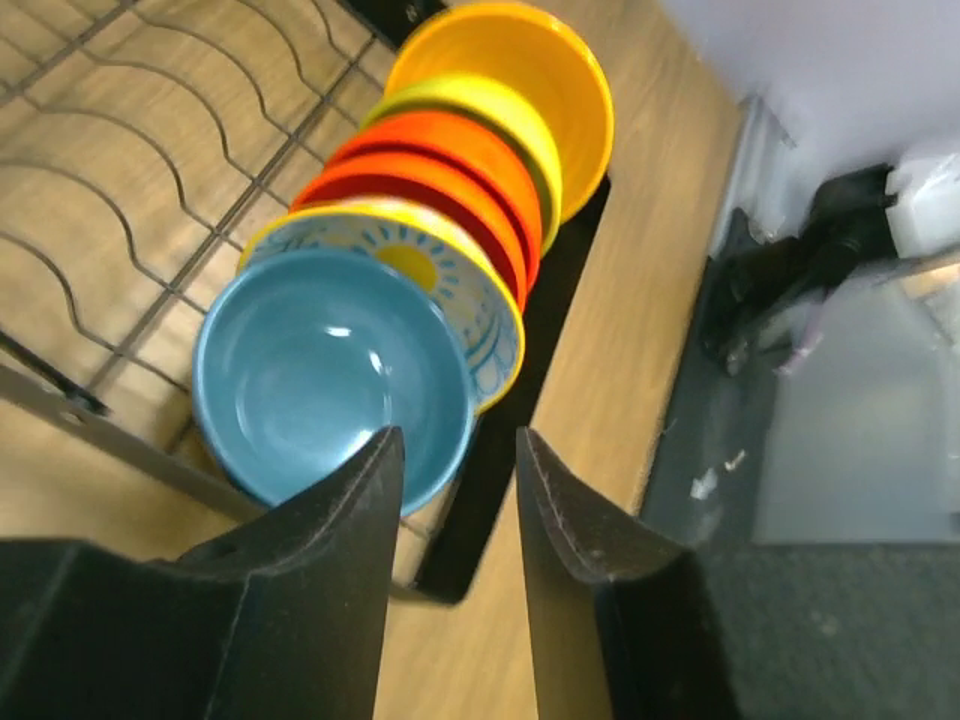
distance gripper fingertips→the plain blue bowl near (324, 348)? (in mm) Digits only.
123
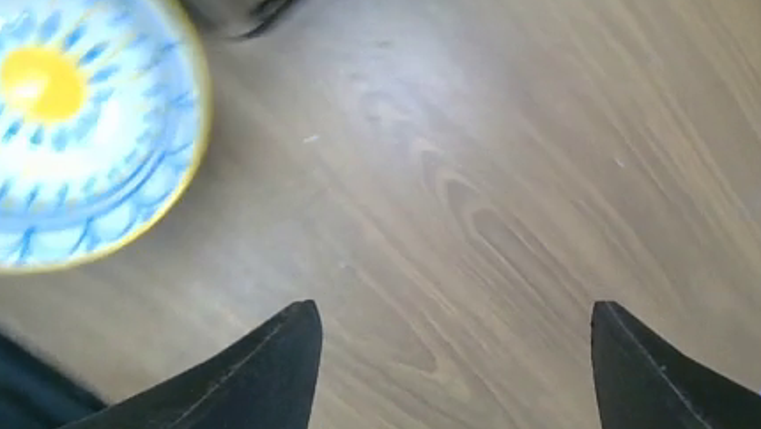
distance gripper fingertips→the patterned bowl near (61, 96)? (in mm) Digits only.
217
